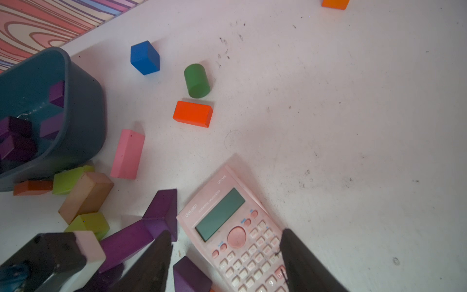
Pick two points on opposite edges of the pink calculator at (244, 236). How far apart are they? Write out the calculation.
True size ≈ 7.8 cm
Endpoints: (212, 264), (270, 216)
Apparent size = √((270 − 212)² + (264 − 216)²) = 75 px
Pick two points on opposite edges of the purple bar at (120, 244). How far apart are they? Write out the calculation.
True size ≈ 3.2 cm
Endpoints: (114, 233), (128, 258)
Apparent size = √((128 − 114)² + (258 − 233)²) = 29 px
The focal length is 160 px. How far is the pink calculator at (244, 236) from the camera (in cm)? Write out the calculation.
Distance = focal length × true size ÷ apparent size = 160 × 7.8 ÷ 75 = 16.6 cm
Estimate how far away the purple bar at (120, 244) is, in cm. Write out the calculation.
Distance = focal length × true size ÷ apparent size = 160 × 3.2 ÷ 29 = 17.7 cm
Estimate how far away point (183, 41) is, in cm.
27.0
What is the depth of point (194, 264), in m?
0.19
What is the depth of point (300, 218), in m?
0.18
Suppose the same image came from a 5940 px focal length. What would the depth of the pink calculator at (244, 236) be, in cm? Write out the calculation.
Distance = focal length × true size ÷ apparent size = 5940 × 7.8 ÷ 75 = 617.8 cm
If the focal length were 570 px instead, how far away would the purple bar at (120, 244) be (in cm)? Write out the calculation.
Distance = focal length × true size ÷ apparent size = 570 × 3.2 ÷ 29 = 62.9 cm
